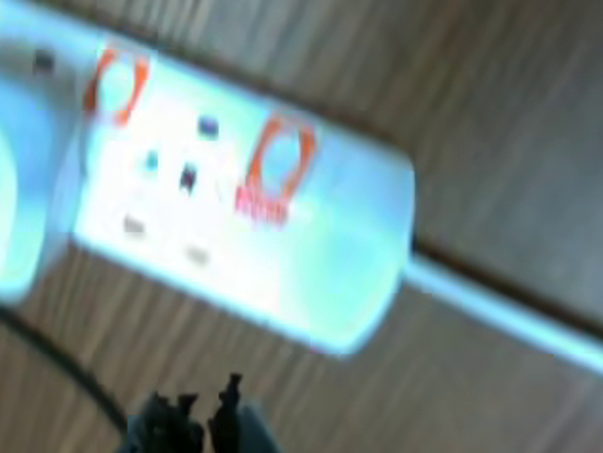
Q1. Do you think the point at (495, 351) or the point at (18, 269) is closer to the camera?
A1. The point at (18, 269).

Q2. How far is the point at (541, 269) from me, looking through this camera, in millimetres?
A2. Approx. 216 millimeters.

Q3. Find out if the point at (371, 248) is farther than 500 millimeters from the camera
Reply YES or NO.
A3. NO.

